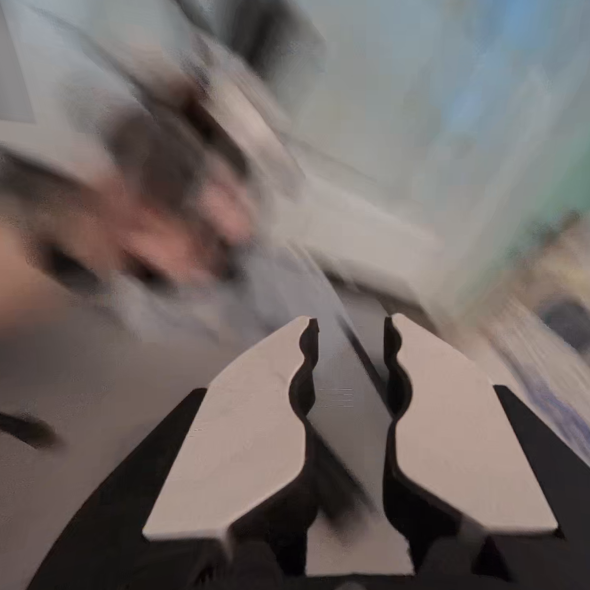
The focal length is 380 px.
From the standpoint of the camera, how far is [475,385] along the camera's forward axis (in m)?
0.086

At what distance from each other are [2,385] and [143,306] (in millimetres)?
158

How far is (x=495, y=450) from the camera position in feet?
0.223

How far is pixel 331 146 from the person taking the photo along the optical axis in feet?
10.067

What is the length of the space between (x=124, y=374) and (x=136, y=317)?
8.7cm

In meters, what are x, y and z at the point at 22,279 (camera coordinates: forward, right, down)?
(0.517, -0.313, -0.011)

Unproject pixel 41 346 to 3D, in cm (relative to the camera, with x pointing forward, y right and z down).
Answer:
(43.6, -25.3, 5.9)

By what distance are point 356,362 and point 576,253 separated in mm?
371

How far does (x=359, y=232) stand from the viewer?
342.0cm

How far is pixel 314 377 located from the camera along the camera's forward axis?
22.33 inches

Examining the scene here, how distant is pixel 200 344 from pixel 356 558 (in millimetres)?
327

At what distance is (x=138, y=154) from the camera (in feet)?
0.658

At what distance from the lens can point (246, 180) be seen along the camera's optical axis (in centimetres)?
22.3

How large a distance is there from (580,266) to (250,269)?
20.14 inches

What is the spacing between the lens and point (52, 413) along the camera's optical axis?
37.1 cm

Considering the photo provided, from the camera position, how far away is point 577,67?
2928 millimetres

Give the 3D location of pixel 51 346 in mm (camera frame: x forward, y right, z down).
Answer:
(440, -246, 59)
